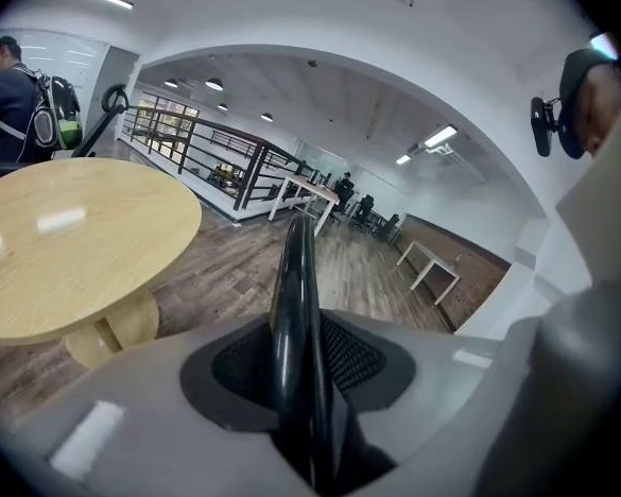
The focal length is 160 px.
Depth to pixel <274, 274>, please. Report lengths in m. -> 1.378 meters
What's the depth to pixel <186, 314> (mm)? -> 694 millimeters
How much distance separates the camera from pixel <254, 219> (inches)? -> 81.9 inches
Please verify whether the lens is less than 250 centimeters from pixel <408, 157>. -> No
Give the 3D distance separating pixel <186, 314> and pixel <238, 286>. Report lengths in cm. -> 41.3 centimeters
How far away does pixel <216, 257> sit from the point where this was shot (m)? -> 1.160 meters
